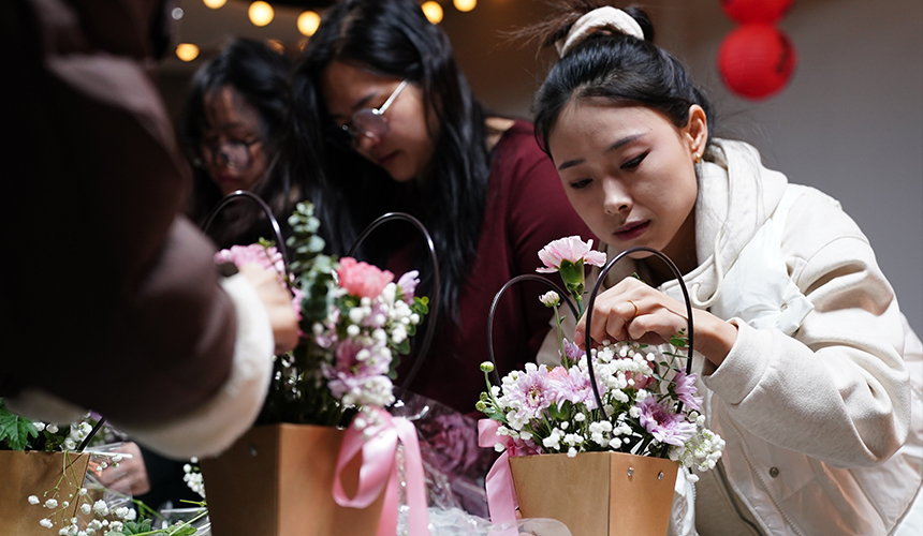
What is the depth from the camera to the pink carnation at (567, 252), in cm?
105.0
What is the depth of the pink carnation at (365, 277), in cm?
86.2
